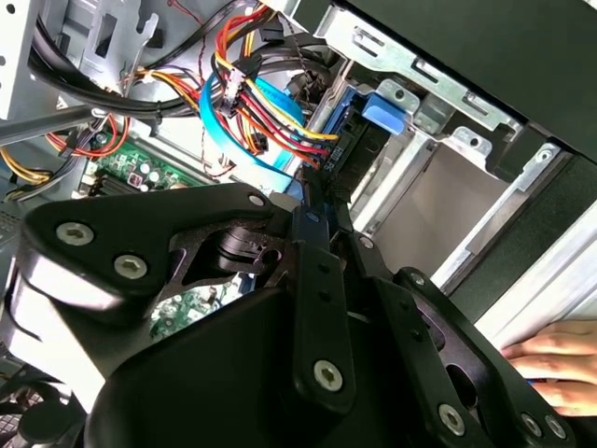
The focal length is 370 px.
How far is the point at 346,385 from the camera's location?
0.209ft

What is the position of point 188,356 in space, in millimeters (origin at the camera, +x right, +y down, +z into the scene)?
(-19, 24, 65)

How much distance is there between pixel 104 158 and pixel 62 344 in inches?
11.14

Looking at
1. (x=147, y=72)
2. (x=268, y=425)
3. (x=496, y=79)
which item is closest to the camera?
(x=268, y=425)

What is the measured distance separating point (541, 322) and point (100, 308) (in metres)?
0.42

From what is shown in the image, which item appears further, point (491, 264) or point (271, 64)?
point (271, 64)

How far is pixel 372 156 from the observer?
6.19 inches

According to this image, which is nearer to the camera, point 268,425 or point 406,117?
point 268,425

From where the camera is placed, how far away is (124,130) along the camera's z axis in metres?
0.28

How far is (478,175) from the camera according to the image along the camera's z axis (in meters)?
0.20

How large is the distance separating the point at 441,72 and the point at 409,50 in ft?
0.05

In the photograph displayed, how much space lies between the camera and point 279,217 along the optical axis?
0.12 meters

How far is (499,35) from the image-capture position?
0.389ft

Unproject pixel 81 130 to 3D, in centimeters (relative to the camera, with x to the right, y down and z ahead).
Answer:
(-16.4, -7.0, 27.8)

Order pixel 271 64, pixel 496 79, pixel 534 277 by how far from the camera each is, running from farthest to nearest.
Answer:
1. pixel 534 277
2. pixel 271 64
3. pixel 496 79

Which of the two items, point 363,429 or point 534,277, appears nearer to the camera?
point 363,429

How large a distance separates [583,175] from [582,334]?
0.29 meters

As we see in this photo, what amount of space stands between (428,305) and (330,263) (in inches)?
1.45

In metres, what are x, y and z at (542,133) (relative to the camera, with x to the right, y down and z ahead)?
(0.089, -0.033, 0.133)

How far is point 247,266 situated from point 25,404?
13.44 inches

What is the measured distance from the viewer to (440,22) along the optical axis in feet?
0.39

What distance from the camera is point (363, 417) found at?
6.8 centimetres

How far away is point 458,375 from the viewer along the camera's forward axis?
0.10 m
